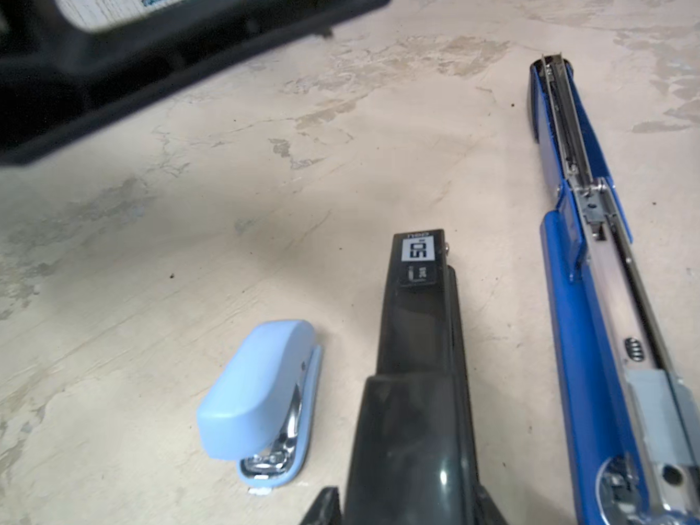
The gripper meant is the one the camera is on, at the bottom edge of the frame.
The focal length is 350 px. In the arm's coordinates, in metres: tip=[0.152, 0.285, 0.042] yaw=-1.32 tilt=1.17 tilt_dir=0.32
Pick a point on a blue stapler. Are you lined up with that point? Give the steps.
Blue stapler: at (256, 408)
Going straight down, the gripper lands at: (398, 510)
Error right in the image ≈ -0.048 m
Error up in the image ≈ 0.031 m
Image right, in the arm's axes = (cos(yaw), sin(yaw)) = (cos(-1.32), sin(-1.32)) = (0.248, -0.969)
Image up, in the arm's axes = (-sin(yaw), cos(yaw)) = (0.969, 0.248)
Move = error right × image right + error up × image up = -0.048 × (0.248, -0.969) + 0.031 × (0.969, 0.248) = (0.018, 0.054) m
Target = tip + move = (0.152, 0.285) + (0.018, 0.054) = (0.170, 0.339) m
Length of the move = √(0.018² + 0.054²) = 0.057 m
Lined up (within 0.02 m)? 0.057 ≥ 0.02, so no
